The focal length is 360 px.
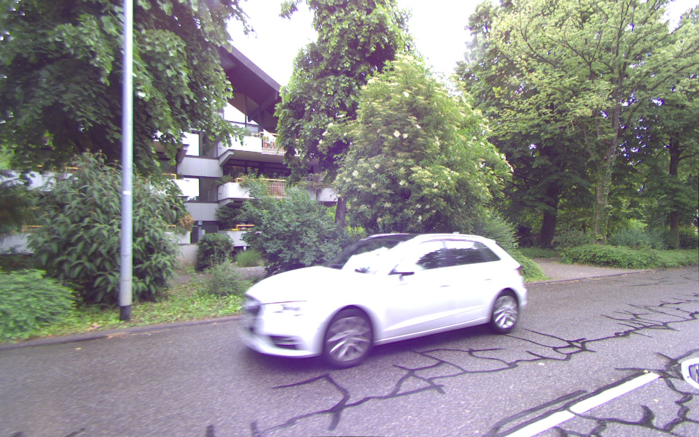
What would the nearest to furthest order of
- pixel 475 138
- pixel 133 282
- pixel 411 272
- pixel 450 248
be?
pixel 411 272, pixel 450 248, pixel 133 282, pixel 475 138

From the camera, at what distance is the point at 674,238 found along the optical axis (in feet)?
61.2

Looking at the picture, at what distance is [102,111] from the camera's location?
9506mm

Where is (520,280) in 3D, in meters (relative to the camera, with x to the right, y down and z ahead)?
(2.53, 0.85, 5.39)

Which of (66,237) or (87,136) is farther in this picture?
(87,136)

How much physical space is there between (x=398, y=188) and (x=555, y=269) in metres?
7.80

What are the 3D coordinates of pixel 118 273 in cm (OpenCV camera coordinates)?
(-381, 83, 585)

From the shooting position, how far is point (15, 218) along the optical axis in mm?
11922

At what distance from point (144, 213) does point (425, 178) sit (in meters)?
5.77

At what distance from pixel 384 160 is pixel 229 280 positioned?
173 inches

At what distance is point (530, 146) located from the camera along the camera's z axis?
24.8 m

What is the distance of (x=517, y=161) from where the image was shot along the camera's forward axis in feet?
83.4

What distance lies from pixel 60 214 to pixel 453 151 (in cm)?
792

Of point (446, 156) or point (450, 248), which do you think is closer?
point (450, 248)

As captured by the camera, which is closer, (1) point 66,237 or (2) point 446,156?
(1) point 66,237

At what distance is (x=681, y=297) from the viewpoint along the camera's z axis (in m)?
7.72

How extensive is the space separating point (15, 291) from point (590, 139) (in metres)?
21.6

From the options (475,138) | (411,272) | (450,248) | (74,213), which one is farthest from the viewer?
(475,138)

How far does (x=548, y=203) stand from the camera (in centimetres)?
2256

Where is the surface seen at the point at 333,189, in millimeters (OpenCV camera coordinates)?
(-504, -812, 9680)

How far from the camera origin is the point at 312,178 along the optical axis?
23.6 metres

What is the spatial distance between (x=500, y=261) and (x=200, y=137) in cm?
2724

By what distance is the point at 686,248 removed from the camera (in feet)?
59.5
